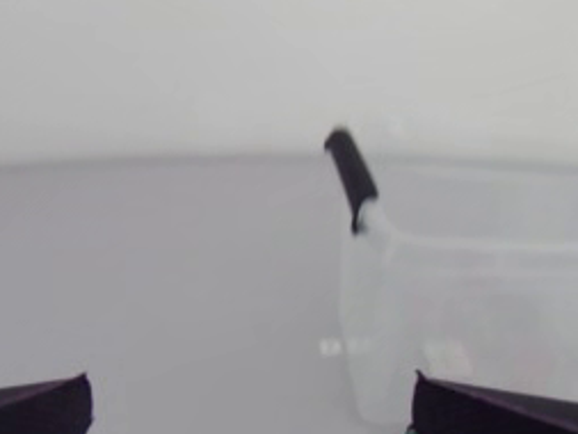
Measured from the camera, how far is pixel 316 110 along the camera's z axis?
0.735 metres

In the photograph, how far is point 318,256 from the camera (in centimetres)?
55.2

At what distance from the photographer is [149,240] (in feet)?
1.817

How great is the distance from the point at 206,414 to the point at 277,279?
0.587 feet

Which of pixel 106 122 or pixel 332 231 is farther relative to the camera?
pixel 106 122

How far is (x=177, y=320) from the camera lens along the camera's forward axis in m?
0.451

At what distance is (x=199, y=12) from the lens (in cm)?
63.5

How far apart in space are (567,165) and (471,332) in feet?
2.316

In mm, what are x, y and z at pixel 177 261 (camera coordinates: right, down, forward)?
(-116, 46, 527)

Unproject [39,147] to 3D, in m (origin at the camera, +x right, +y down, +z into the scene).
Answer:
(-0.358, -0.106, 0.686)

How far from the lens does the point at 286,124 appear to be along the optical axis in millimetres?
738

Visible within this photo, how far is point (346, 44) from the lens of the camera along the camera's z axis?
0.691 meters

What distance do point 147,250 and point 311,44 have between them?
0.359 metres

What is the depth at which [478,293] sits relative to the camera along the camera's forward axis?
0.285 meters

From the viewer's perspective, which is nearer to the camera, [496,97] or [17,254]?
[17,254]

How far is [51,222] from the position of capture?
1.877 feet

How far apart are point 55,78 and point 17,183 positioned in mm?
157

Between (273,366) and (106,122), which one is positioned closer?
(273,366)

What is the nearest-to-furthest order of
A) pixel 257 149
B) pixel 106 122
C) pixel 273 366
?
pixel 273 366
pixel 106 122
pixel 257 149

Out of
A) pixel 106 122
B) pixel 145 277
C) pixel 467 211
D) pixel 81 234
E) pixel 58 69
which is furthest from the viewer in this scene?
pixel 106 122

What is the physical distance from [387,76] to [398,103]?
4.8 centimetres

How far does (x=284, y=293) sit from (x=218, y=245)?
10.4 cm

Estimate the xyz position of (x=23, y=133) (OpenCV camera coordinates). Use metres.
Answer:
(-0.378, -0.126, 0.671)
